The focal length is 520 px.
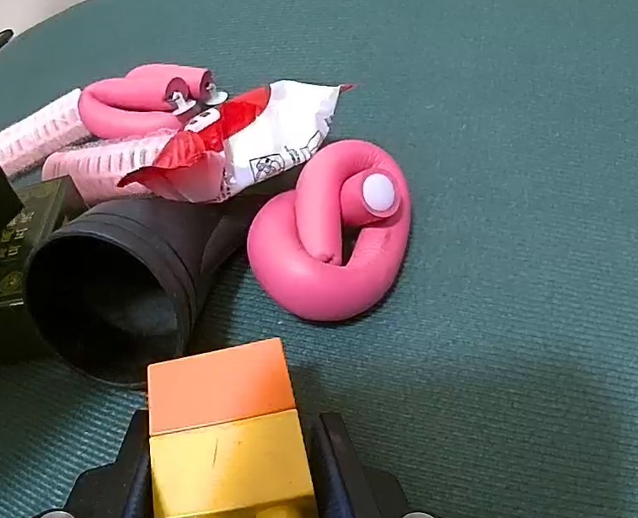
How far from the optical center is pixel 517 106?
197 millimetres

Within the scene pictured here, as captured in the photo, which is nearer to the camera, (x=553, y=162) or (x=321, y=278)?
(x=321, y=278)

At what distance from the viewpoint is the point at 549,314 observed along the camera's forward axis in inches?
5.63

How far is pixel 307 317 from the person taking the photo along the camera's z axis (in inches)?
5.55

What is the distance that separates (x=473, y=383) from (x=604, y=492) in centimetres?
4.8

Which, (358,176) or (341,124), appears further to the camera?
(341,124)

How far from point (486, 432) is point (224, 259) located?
89 mm

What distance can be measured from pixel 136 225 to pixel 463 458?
10.1 centimetres

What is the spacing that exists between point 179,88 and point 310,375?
0.426 ft

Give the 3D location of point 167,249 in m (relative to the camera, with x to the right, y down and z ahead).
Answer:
(-0.037, -0.002, 0.126)

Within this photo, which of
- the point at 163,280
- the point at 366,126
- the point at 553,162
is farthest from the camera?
the point at 366,126

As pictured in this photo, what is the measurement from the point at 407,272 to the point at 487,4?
0.161m

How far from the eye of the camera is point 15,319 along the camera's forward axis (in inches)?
5.01

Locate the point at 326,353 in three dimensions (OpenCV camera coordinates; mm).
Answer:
(2, 27, 147)

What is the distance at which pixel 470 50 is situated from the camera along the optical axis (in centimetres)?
21.9

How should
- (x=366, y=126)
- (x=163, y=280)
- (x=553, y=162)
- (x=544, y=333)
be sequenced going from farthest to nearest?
(x=366, y=126) → (x=553, y=162) → (x=544, y=333) → (x=163, y=280)

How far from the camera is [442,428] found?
0.419ft

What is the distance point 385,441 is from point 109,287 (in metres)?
0.086

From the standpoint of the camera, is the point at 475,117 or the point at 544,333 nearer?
the point at 544,333

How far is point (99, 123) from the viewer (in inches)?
8.25

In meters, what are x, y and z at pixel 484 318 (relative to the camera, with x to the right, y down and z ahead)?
(0.048, 0.017, 0.146)

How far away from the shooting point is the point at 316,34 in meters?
0.245

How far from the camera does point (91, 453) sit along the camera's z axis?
124mm
